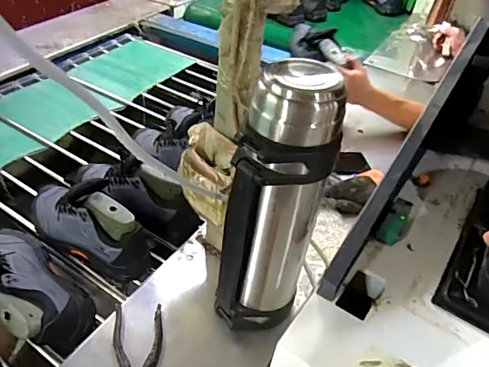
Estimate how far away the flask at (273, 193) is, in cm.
58.0
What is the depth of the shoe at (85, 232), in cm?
79.8
